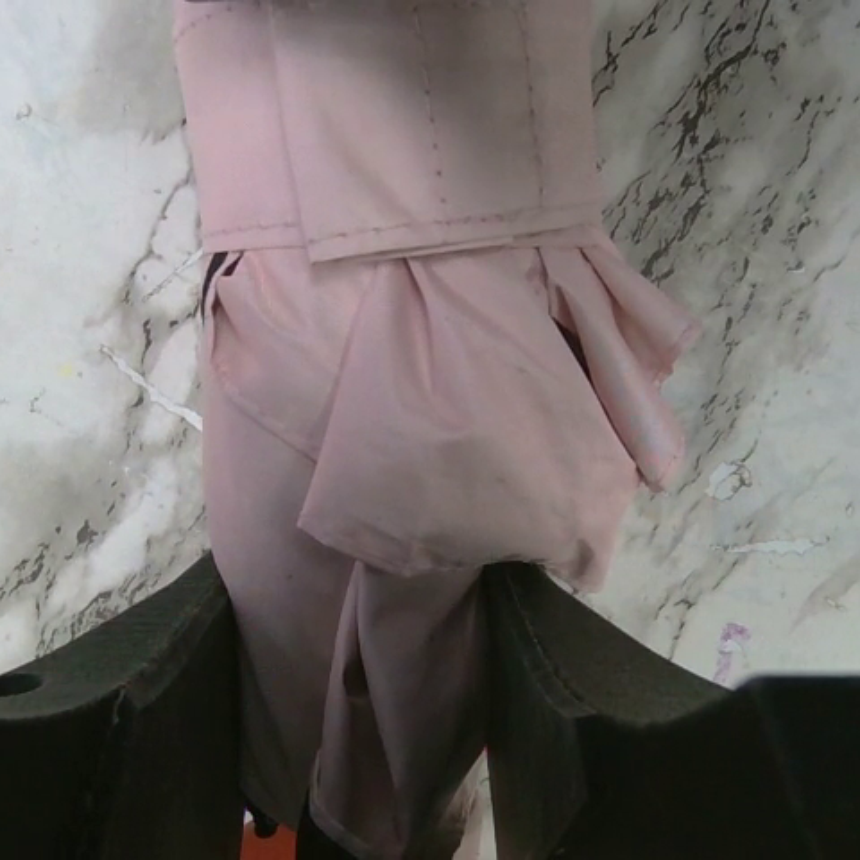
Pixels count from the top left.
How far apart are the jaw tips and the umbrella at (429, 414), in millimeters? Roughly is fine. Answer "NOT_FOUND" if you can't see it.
62 millimetres
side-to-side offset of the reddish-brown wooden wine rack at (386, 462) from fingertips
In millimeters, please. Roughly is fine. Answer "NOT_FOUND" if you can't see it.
NOT_FOUND
